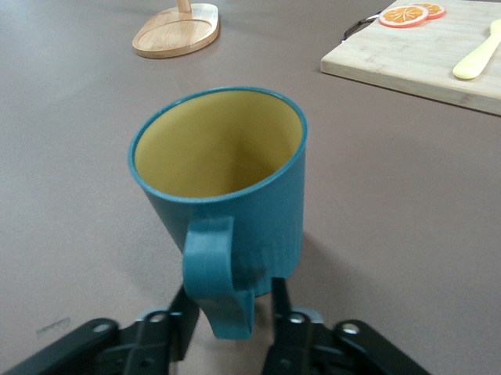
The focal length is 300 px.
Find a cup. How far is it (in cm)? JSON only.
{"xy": [216, 160], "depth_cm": 18.6}
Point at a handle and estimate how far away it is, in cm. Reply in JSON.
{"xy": [227, 306], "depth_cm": 11.8}
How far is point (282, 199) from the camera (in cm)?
12.4
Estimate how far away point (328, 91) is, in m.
0.331
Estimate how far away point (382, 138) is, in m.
0.267
